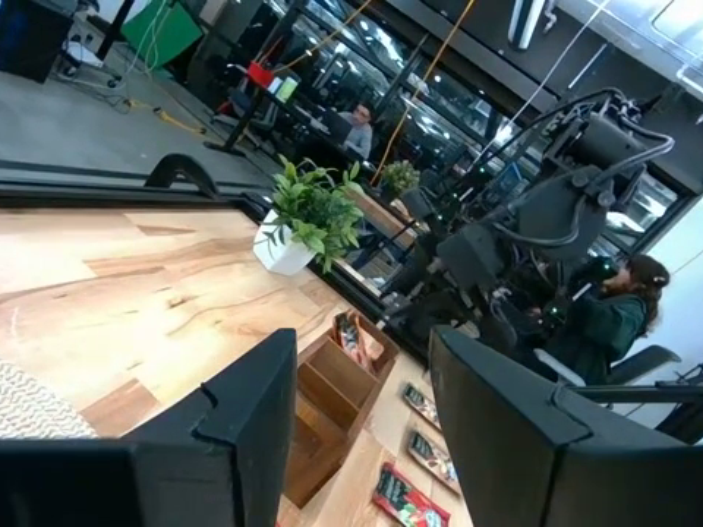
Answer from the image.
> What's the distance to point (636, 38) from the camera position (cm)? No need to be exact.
It's roughly 344 cm from the lens.
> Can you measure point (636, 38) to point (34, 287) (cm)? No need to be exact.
Close to 414 cm.
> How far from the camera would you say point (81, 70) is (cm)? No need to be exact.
Somewhere near 334 cm.
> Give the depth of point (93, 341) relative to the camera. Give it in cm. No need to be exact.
It's roughly 33 cm from the lens.
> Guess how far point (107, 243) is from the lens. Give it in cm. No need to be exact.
Around 45 cm.
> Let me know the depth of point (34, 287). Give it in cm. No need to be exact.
It's roughly 33 cm from the lens.
